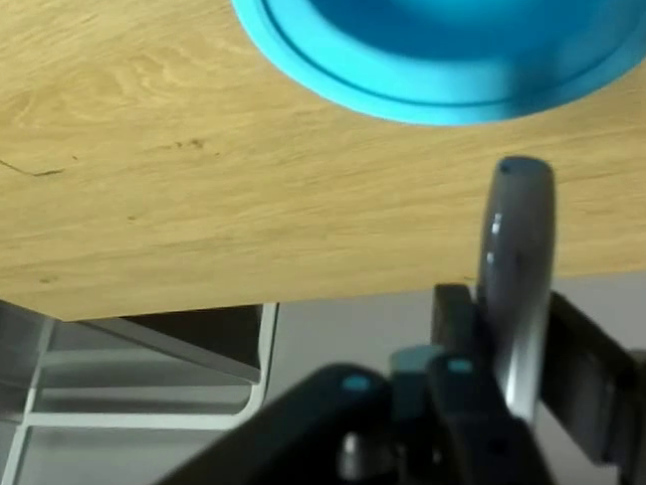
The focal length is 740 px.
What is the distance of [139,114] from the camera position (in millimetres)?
369

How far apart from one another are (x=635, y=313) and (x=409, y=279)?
0.371 meters

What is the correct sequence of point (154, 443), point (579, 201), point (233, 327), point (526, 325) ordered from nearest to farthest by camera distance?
point (526, 325)
point (579, 201)
point (233, 327)
point (154, 443)

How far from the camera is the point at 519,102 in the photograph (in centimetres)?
18.9

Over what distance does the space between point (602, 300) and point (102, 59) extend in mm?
657

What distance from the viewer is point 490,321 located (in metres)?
0.142

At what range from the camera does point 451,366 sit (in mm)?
127

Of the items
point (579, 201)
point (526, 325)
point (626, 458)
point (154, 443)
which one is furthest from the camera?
point (154, 443)

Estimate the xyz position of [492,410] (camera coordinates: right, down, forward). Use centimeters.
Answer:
(2.6, 2.5, 11.0)

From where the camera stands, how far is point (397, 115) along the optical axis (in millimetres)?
197

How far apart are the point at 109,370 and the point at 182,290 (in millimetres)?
710

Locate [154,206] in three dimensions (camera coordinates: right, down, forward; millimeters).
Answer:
(-107, -23, 477)

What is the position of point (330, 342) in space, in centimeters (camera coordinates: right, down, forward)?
(1.1, 14.6, 106.7)

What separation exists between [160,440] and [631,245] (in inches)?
37.18

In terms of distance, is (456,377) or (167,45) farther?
(167,45)

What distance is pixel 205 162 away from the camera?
0.411 metres

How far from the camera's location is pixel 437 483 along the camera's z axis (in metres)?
0.113

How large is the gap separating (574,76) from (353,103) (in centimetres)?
5.6

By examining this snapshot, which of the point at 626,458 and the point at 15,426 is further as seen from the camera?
the point at 15,426

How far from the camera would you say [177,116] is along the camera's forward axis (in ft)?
1.199

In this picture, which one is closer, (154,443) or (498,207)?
(498,207)

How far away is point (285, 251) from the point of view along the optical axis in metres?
0.528

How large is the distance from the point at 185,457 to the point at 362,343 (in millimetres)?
364
